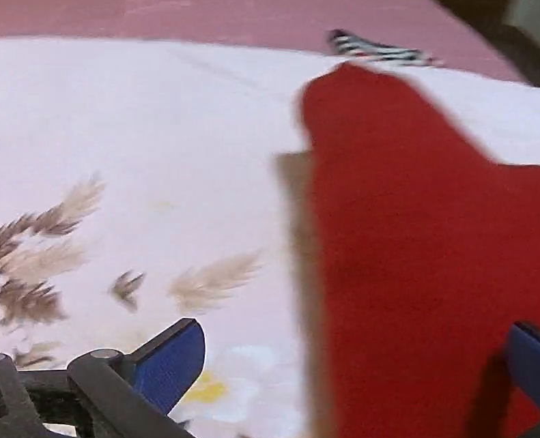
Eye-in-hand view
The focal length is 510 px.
the spot at pixel <386, 24> vs the spot at pixel <280, 125> closest - the spot at pixel <280, 125>
the spot at pixel <120, 143> vs the spot at pixel <189, 332> closest - the spot at pixel <189, 332>
the spot at pixel <268, 273> vs the spot at pixel <221, 155> closest - the spot at pixel <268, 273>
